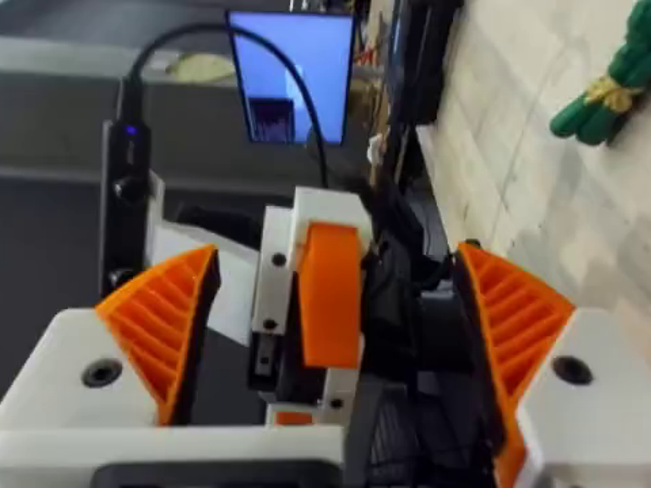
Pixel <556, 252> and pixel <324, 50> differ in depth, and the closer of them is pixel <556, 252>.
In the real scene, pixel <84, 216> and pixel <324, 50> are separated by 8.1 feet, point to point.
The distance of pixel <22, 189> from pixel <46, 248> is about 2.1 feet.
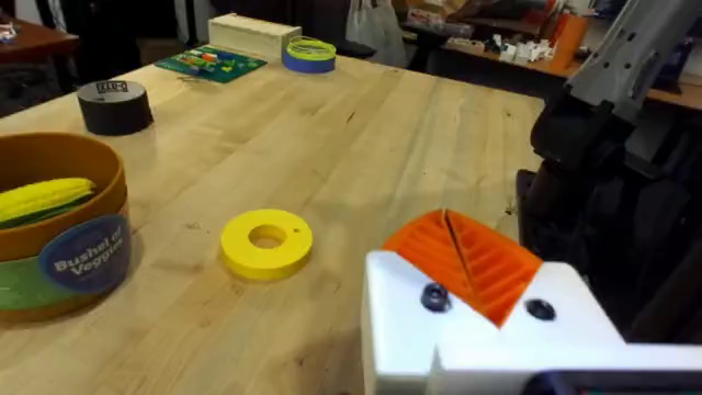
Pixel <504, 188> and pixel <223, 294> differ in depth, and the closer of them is pixel <223, 294>.
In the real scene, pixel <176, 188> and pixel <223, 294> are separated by 0.6 feet, point to point.
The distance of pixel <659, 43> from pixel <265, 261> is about 1.3 feet.
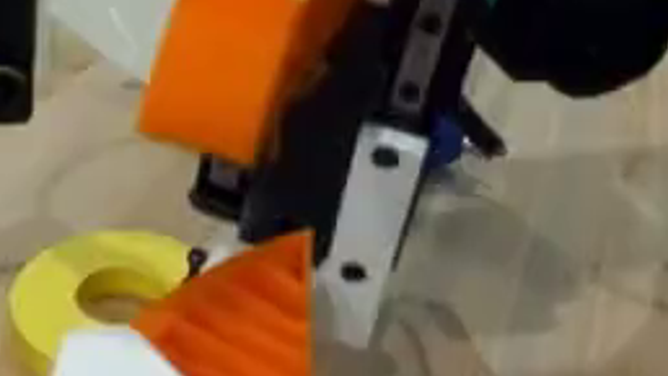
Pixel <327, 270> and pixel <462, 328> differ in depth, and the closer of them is pixel <327, 270>.
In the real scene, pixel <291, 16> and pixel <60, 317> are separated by 0.8 feet, point to point.
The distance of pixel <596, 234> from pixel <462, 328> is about 0.4 feet.
